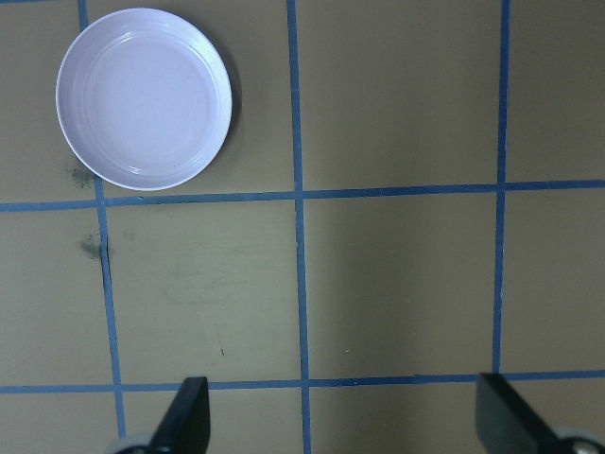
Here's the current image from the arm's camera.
The distance between the camera and the lavender plate at (144, 96) comes out to 51.1 centimeters.
The lavender plate at (144, 96) and the point at (223, 190) are 14.2 centimeters apart.
A string stretched from the point at (182, 48) to the point at (173, 106) would measure 6.6 centimeters.
Looking through the camera, the point at (340, 96) is about 51.0 centimeters away.
The point at (227, 212) and the point at (464, 279) are 30.1 centimeters apart.
The 3D distance between the point at (172, 196) and the point at (340, 96) comes to 23.3 centimeters.
Looking through the camera, the point at (182, 48) is about 50.0 centimeters away.
